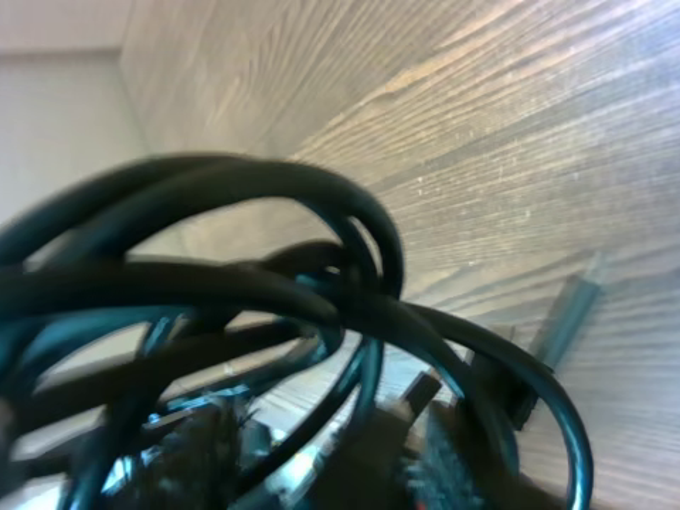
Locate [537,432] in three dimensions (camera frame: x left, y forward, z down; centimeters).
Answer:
(-16.0, 37.2, 14.4)

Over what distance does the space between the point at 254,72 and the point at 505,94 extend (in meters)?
0.330

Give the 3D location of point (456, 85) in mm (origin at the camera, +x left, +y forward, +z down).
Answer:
(-84, 328, -121)

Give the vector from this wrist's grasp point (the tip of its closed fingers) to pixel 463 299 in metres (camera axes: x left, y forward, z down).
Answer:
(-0.106, 0.295, 0.003)

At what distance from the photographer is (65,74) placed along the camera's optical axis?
88.8cm

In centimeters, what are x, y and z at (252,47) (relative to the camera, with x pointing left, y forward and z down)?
(9.9, 52.0, -23.6)

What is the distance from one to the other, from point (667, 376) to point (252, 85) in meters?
0.489

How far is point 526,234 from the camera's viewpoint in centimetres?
32.3

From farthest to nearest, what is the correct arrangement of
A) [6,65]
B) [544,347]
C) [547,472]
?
[6,65]
[547,472]
[544,347]

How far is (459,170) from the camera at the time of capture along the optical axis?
1.148 ft

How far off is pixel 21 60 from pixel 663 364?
105.5 centimetres

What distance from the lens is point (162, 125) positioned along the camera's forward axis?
840 millimetres

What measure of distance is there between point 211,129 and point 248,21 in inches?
7.94

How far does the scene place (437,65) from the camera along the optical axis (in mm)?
336

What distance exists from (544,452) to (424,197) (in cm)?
23.0

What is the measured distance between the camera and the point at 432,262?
40.5 centimetres

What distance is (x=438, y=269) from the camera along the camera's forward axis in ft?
1.316

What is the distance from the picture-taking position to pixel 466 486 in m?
0.069

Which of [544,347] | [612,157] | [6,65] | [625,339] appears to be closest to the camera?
[612,157]

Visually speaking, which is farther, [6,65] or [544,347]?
[6,65]

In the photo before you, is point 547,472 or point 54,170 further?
point 54,170

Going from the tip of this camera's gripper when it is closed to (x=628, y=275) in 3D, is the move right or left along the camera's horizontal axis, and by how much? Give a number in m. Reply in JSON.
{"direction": "right", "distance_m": 0.175}

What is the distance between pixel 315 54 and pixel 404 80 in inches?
4.67

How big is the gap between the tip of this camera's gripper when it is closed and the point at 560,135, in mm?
255

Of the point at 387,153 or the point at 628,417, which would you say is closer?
the point at 628,417

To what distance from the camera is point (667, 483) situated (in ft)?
0.983

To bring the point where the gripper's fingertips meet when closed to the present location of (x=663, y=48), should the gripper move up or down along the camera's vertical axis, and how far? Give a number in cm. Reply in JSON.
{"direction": "up", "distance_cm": 13.7}
